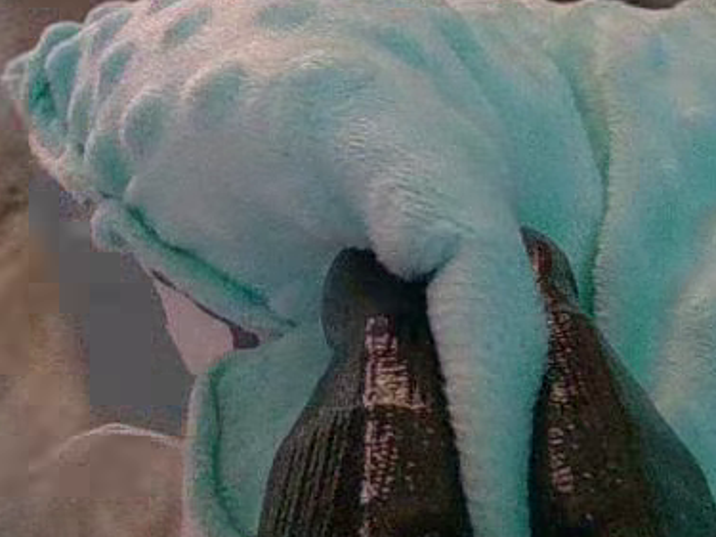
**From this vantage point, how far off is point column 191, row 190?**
0.108 m.

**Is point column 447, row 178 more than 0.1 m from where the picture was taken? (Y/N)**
N.

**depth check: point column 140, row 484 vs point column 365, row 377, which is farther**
Point column 140, row 484.

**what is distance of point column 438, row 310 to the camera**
0.069 m.

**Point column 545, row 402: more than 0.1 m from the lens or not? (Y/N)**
N.

